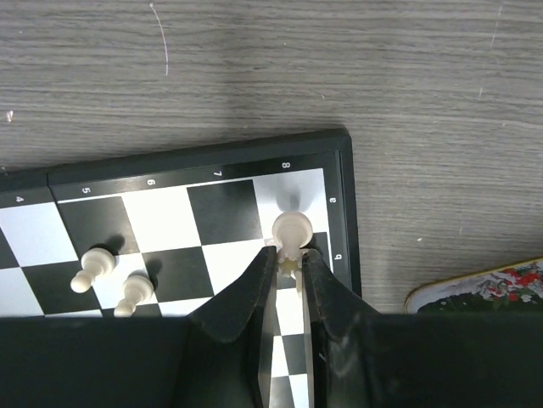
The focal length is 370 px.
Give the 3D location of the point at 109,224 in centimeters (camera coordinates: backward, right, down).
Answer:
(-18.5, -7.9, 1.0)

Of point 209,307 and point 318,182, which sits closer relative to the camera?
point 209,307

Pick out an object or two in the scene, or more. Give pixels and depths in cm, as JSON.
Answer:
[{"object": "printed tin", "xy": [534, 280], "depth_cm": 18.4}, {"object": "board", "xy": [156, 217], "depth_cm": 18.2}]

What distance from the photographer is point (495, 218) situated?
19.0 centimetres

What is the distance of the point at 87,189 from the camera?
6.99 inches

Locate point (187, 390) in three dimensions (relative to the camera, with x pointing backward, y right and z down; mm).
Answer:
(-40, -9, 20)

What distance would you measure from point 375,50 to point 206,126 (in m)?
0.085

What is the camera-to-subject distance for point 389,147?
17.8cm

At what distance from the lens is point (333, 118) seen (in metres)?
0.174

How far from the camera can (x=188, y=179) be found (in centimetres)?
17.3

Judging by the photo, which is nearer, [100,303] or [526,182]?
[526,182]

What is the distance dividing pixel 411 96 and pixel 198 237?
123mm

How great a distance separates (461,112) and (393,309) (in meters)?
0.119

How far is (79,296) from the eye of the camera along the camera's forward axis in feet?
0.664

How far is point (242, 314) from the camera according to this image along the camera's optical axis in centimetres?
7.9

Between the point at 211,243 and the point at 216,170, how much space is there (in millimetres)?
39

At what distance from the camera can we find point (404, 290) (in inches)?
8.34
